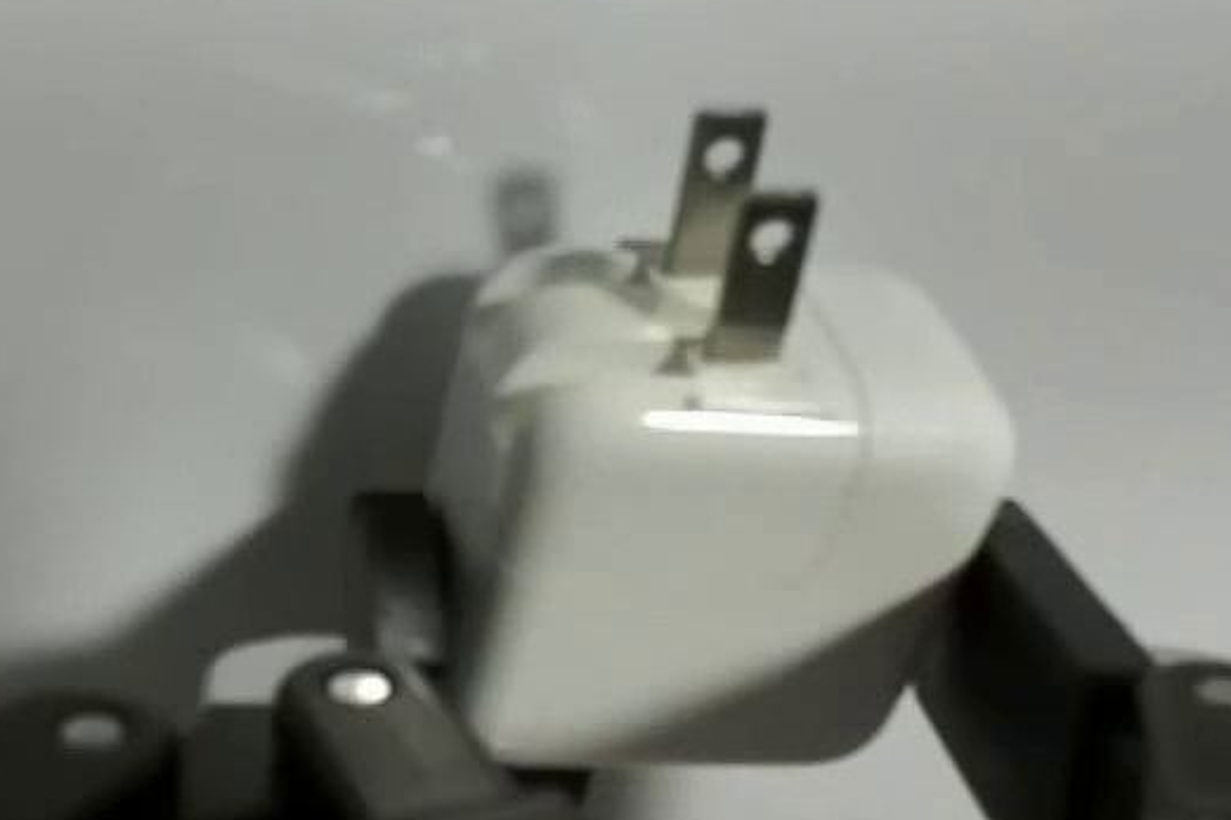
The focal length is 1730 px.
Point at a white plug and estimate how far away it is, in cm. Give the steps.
Pixel: (740, 547)
Endpoints: (483, 279), (881, 721)
Apparent size = √((881 - 483)² + (721 - 279)²) = 595 px
True size ≈ 5.3 cm
Depth = focal length · true size / apparent size = 1730 · 5.3 / 595 = 15.4 cm
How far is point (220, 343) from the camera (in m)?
0.166
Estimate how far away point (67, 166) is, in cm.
15.5
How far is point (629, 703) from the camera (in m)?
0.149
